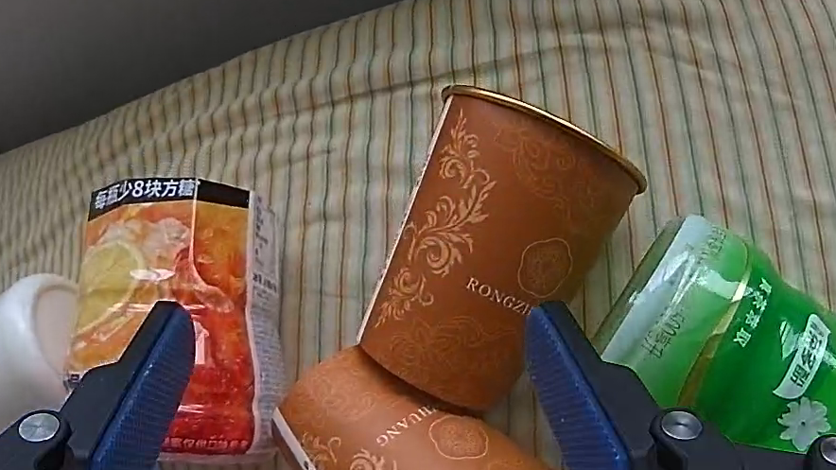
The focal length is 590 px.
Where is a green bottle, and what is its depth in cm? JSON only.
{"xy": [710, 328], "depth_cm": 11.6}
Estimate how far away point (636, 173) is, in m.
0.152
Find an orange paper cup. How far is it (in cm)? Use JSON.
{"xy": [515, 204], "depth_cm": 15.0}
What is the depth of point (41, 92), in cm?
46.8
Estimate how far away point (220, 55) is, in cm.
44.3
